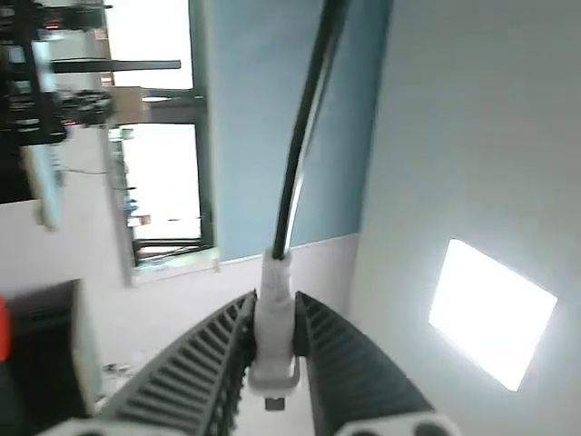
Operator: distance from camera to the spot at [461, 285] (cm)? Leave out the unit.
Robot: 190
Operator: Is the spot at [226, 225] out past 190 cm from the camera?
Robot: Yes.
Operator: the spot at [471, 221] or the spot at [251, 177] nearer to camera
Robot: spot at [471, 221]
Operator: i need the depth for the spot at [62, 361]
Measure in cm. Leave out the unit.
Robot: 210
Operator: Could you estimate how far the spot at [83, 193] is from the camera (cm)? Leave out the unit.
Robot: 201
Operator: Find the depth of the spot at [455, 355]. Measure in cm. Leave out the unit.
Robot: 212
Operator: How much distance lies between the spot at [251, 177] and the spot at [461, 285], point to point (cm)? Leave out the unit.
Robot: 122
